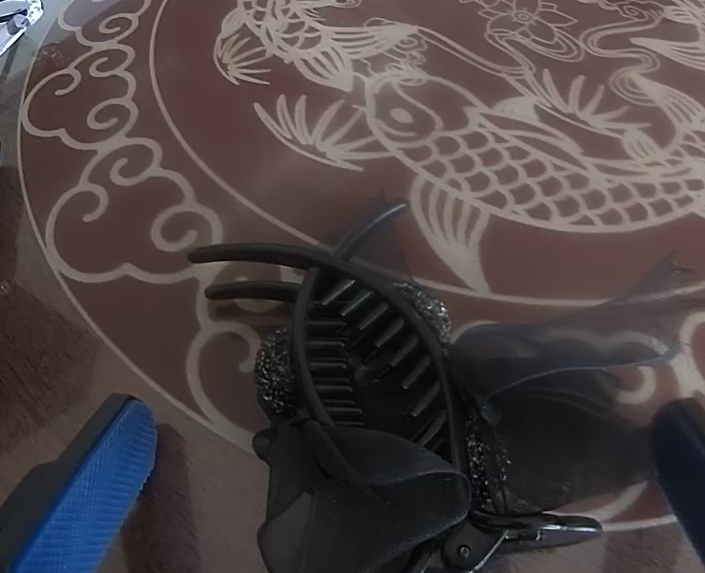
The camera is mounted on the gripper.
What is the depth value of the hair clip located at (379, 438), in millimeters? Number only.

98

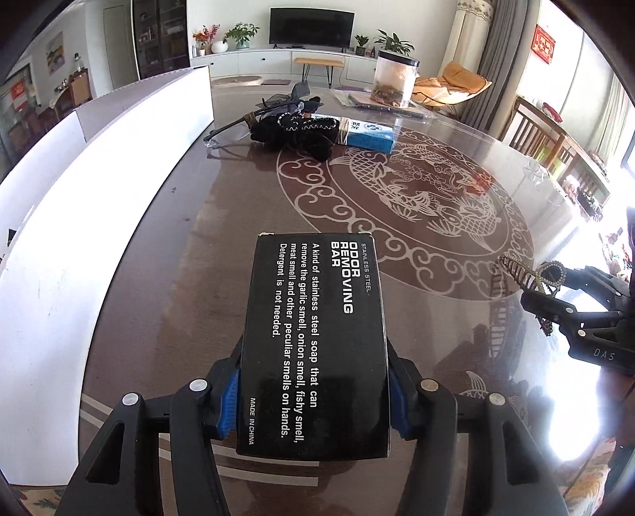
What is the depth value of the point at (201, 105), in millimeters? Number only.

259

